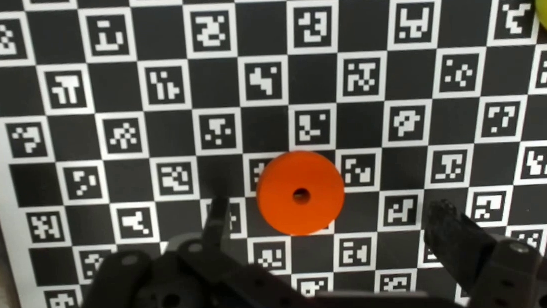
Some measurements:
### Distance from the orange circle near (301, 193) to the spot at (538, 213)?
Approximately 10.9 centimeters.

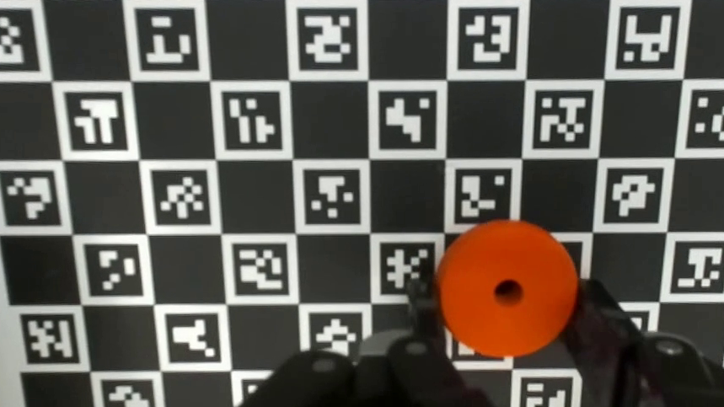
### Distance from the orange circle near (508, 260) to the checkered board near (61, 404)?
Approximately 13.2 centimeters.

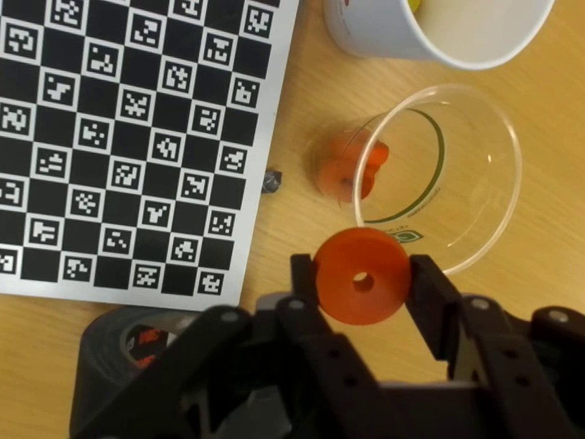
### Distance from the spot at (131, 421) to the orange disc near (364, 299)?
Approximately 9.4 centimeters.

